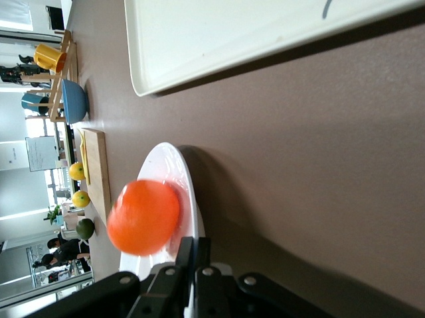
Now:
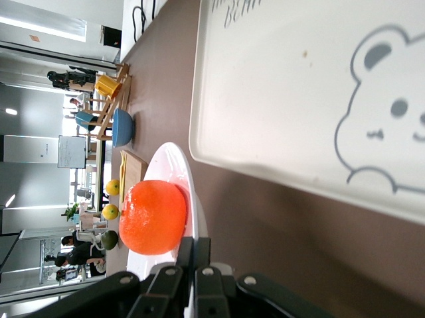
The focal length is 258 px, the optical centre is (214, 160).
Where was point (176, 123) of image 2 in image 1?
[121, 69]
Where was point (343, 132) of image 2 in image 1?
out of view
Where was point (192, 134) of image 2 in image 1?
[133, 68]
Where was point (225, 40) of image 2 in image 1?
out of view
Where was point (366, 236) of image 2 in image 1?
[361, 89]
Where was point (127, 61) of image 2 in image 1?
[70, 28]
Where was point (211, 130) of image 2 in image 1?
[152, 54]
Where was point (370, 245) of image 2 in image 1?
[369, 101]
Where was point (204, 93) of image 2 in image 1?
[139, 14]
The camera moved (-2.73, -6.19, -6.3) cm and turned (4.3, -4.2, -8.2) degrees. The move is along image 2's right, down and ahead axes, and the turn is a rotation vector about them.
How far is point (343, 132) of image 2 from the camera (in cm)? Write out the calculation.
Match in image 1: out of view, so can't triangulate
Estimated depth ≈ 17.9 cm
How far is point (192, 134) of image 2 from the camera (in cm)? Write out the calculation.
Match in image 1: (133, 68)
Lens distortion: small
Corrected for the turn = (133, 68) rotated by (-4.3, 4.2, 8.2) degrees = (167, 82)
Parallax in y = 82 - 134 = -52 px
Pixels from centre = 82 - 160 = -78 px
Depth = (focal length · move down - pixels from centre · move ahead) / parallax = (258 · (-6.19) - (-78) · (-6.3)) / (-52) = (-1597.02 - 491.4) / (-52) = -2088.42 / (-52) = 40.2 cm
